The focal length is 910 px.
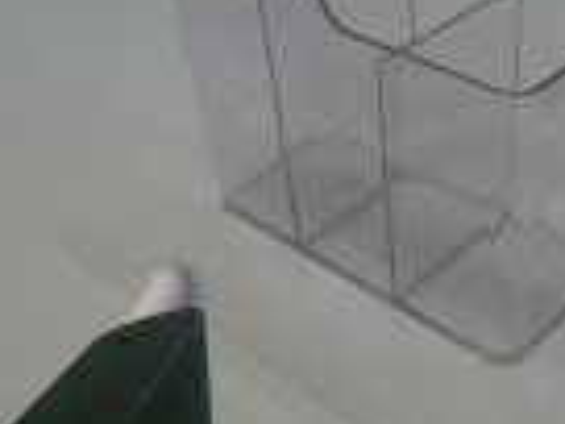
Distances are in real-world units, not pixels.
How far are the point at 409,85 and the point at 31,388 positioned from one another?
5.34 inches

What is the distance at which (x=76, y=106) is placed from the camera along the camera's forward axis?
389 millimetres

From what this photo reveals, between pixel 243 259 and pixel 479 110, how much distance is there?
0.12 meters

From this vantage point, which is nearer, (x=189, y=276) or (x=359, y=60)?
(x=359, y=60)

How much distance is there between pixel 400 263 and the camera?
25.8 cm

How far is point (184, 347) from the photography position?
0.294ft

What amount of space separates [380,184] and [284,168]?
0.136 ft

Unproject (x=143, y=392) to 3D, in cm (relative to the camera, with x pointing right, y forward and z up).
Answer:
(-1.2, 8.0, -1.6)

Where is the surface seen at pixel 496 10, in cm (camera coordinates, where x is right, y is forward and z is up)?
(5.9, 24.7, 5.4)

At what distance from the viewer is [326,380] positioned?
0.25m

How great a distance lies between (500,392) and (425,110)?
8.0cm

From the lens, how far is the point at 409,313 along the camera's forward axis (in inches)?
10.54

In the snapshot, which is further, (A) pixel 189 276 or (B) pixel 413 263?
(A) pixel 189 276

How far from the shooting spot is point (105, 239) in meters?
0.31

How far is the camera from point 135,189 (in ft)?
1.10

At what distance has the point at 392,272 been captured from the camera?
26.3 centimetres

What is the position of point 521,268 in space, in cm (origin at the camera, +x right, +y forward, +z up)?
(6.1, 22.3, -1.4)

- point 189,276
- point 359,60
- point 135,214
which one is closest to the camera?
point 359,60

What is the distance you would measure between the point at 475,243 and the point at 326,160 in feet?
0.18

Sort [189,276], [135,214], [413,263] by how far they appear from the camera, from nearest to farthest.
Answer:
1. [413,263]
2. [189,276]
3. [135,214]

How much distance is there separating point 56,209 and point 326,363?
0.13 meters

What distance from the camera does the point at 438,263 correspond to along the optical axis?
0.24 metres
